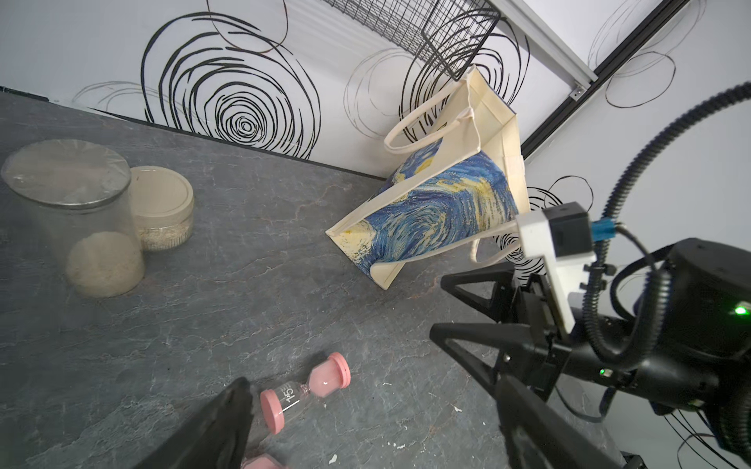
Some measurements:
Is the canvas bag seen at x=439, y=203 left or right of the gripper, and by how much? A rough figure will do. Tell me briefly.
Probably 11 cm right.
Would the canvas bag seen at x=439, y=203 remain out ahead of the end effector after it moves 60 cm forward? (Y/N)
N
